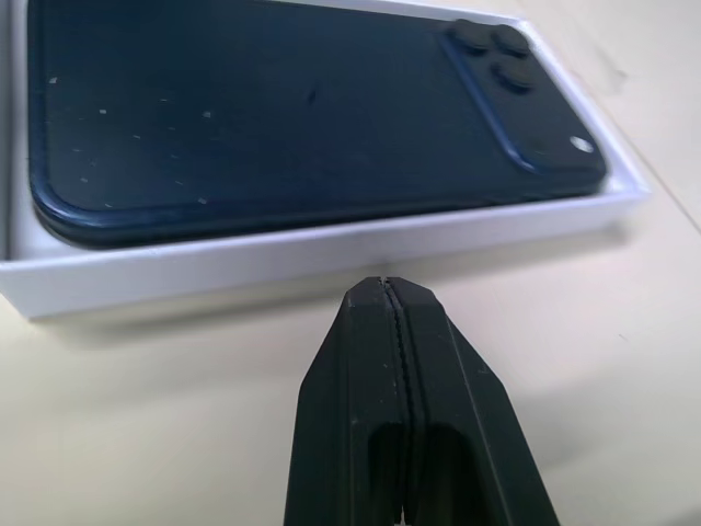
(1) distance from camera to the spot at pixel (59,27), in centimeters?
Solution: I'd estimate 10.7 cm.
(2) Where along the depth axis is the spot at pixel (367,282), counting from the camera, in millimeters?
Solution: Close to 88 mm.
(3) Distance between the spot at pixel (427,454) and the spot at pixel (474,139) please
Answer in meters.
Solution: approx 0.107 m
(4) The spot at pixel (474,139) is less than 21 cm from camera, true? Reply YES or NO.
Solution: YES.
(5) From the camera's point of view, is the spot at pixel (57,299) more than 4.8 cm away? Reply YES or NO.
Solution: YES.
